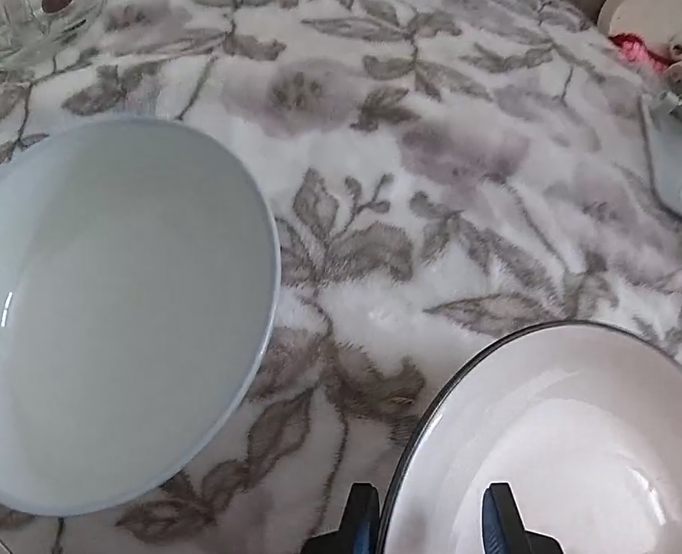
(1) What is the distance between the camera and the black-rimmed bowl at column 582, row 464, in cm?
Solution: Estimated at 13.7 cm.
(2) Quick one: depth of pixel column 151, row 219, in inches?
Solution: 5.7 in.
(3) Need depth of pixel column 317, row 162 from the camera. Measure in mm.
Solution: Roughly 200 mm from the viewpoint.
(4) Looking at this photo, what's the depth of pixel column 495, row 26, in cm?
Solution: Roughly 28.0 cm.
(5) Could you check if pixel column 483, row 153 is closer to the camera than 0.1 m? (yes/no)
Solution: No
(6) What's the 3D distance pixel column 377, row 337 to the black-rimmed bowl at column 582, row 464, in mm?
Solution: About 86 mm apart.
